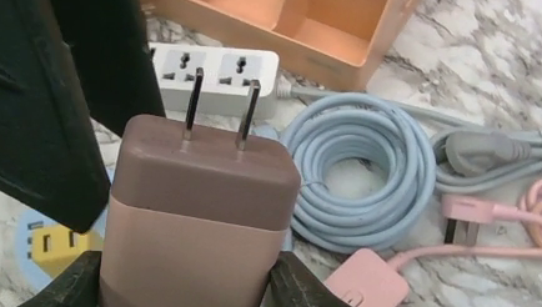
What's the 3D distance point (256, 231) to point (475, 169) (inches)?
12.4in
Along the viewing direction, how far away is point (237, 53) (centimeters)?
46.8cm
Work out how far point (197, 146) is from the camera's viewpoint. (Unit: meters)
0.118m
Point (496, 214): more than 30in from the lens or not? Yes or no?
No
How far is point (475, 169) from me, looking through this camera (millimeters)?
399mm
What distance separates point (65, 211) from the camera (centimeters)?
12.4cm
